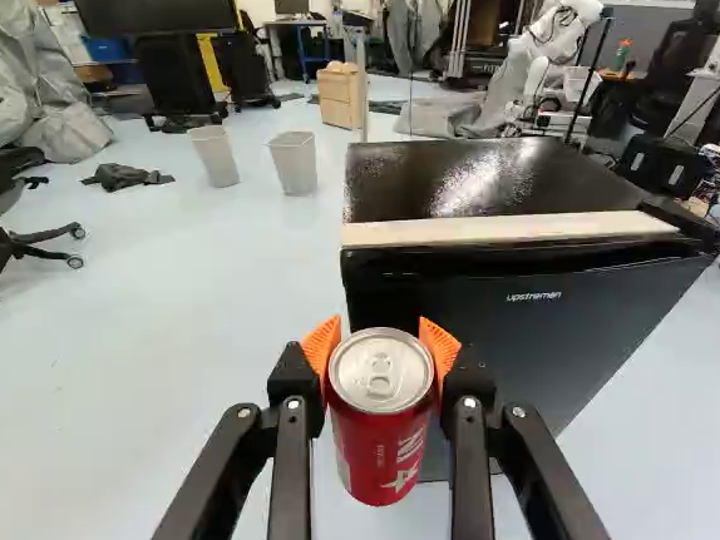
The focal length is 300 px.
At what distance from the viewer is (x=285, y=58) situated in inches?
251.44

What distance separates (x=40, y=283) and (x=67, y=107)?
8.334 ft

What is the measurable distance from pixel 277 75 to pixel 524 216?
7626 mm

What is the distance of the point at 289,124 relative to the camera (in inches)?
152.89

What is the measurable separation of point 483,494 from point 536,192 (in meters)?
0.470

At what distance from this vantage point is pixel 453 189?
47.2cm

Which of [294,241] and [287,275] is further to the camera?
[294,241]

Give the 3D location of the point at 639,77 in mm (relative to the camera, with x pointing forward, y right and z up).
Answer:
(1963, 1972, 1372)

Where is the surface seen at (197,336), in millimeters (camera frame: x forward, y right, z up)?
(1292, -669, -278)

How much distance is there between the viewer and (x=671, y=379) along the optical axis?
99.2 centimetres

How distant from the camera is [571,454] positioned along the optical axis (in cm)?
84.4

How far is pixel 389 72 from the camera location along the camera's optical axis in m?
6.896

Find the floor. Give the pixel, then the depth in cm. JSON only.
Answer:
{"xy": [111, 381], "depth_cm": 114.4}

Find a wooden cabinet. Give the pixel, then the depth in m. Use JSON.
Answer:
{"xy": [338, 98], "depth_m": 3.456}

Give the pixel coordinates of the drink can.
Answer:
(381, 456)

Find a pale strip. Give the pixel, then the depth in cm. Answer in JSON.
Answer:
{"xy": [511, 228], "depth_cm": 37.0}

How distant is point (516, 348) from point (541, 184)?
0.266m

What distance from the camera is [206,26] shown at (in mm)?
3087

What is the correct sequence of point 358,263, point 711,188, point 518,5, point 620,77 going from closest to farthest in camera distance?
point 358,263, point 711,188, point 620,77, point 518,5

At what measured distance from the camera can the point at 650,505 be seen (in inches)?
28.33

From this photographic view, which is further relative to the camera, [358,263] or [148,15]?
[148,15]
